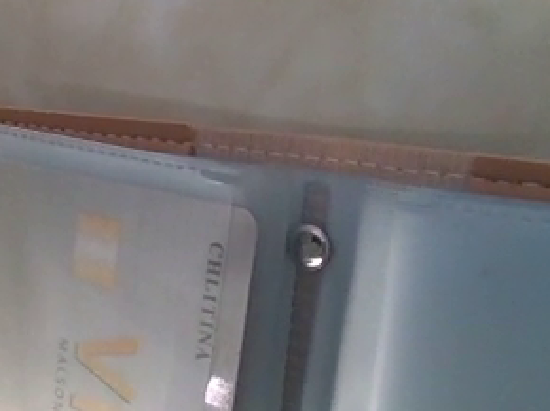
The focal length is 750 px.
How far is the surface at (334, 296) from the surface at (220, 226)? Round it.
Approximately 2 centimeters
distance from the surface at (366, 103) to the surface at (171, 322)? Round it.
Approximately 4 centimeters
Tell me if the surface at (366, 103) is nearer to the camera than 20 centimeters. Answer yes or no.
Yes
